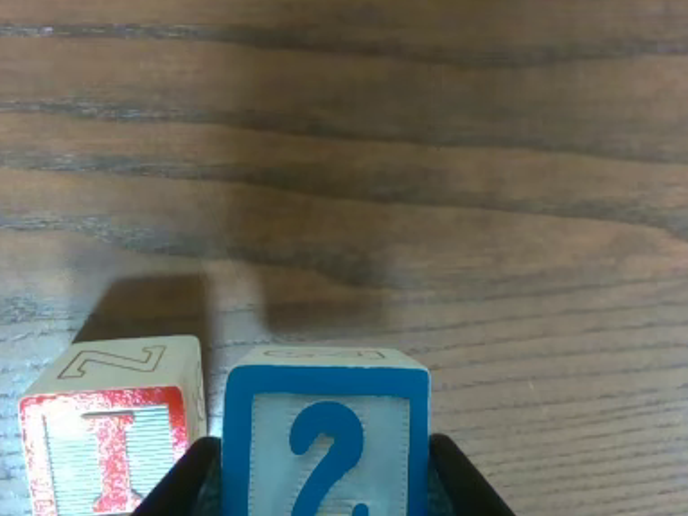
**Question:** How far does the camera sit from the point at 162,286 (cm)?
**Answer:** about 13.2 cm

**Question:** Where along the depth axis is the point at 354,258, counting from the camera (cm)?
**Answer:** about 13.7 cm

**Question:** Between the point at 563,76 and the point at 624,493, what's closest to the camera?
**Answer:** the point at 563,76

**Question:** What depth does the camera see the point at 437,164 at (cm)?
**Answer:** about 13.6 cm

